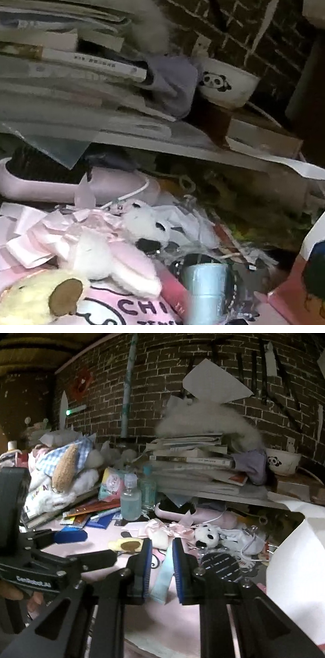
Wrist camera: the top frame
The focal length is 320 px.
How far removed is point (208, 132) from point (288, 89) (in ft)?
1.966

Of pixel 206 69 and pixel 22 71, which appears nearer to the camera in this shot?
pixel 22 71

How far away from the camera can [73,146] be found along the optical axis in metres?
0.297

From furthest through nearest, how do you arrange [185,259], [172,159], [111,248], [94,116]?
[172,159] > [94,116] > [185,259] > [111,248]

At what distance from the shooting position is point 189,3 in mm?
694

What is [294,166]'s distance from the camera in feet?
1.062

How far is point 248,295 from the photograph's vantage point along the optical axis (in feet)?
0.997

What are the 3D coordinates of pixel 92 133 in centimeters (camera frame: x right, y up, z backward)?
(-6.9, 3.0, -32.0)

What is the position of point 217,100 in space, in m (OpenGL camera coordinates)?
(0.083, 0.092, -0.472)

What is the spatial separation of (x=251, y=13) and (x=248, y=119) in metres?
0.461

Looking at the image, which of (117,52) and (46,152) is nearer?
(46,152)

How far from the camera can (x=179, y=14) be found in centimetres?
69.3

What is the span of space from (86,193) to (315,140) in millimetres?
740

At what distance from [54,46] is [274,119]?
41.4 centimetres

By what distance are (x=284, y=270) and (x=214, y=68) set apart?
29.2 cm

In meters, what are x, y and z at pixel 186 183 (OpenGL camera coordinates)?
(0.035, -0.030, -0.485)

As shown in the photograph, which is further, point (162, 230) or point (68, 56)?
point (68, 56)

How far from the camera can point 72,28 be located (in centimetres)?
34.4

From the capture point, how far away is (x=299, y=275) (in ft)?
0.997

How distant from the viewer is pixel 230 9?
74.5 cm

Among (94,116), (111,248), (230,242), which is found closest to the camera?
(111,248)

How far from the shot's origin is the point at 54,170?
11.12 inches

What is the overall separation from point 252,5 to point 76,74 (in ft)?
2.063
